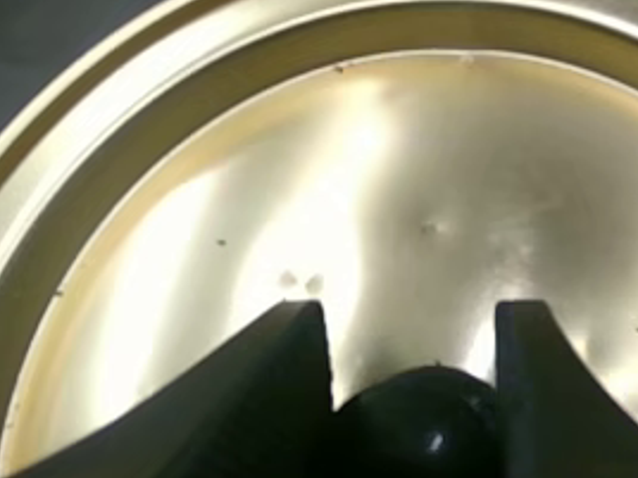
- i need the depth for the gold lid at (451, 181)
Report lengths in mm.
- 150 millimeters, roughly.
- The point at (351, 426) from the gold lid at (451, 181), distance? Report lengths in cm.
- They're about 4.5 centimeters apart.
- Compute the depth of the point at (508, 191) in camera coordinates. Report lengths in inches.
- Maybe 5.8 inches.
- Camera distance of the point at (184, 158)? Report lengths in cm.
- Roughly 16.2 centimeters.
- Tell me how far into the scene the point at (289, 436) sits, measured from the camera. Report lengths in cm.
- Around 11.5 centimeters.
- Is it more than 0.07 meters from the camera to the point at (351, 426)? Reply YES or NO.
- YES
